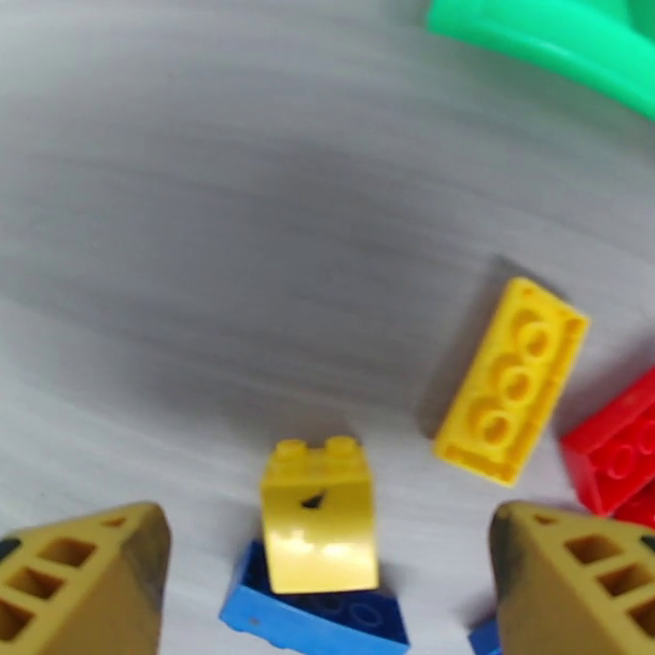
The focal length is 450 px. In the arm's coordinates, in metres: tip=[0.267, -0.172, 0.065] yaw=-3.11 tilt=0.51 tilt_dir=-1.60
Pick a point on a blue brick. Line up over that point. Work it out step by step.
Blue brick: at (348, 622)
Spot straight below the gripper: (325, 494)
Error right in the picture ≈ 0.008 m
Error up in the picture ≈ -0.051 m
Picture right, in the arm's axes = (cos(yaw), sin(yaw)) = (cos(-3.11), sin(-3.11)) = (-1.000, -0.032)
Picture up, in the arm's axes = (-sin(yaw), cos(yaw)) = (0.032, -1.000)
Move = error right × picture right + error up × picture up = 0.008 × (-1.000, -0.032) + (-0.051) × (0.032, -1.000) = (-0.010, 0.051) m
New position = tip + move = (0.267, -0.172) + (-0.010, 0.051) = (0.257, -0.121) m
Length of the move = √((-0.010)² + 0.051²) = 0.052 m
Lined up before moving (within 0.02 m)? 0.052 ≥ 0.02, so no
